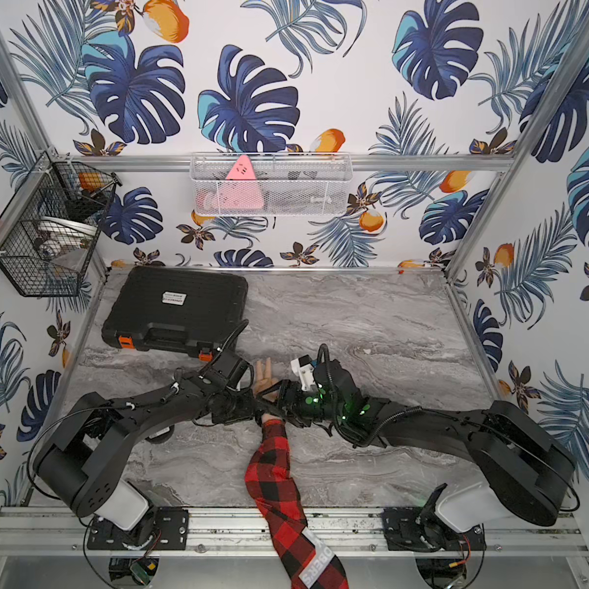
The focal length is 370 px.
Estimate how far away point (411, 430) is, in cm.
56.6
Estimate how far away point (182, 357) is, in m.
1.02
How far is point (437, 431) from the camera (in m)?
0.53
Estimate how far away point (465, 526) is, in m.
0.61
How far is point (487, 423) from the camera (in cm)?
49.5
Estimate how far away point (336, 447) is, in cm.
87.2
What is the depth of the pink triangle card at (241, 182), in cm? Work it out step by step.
Edges: (241, 154), (241, 209)
Actual size ≈ 13.4 cm
Size in pixels = 209 - 154 = 55 px
Depth = focal length * actual size / size in pixels = 370 * 13.4 / 55 = 90.1 cm
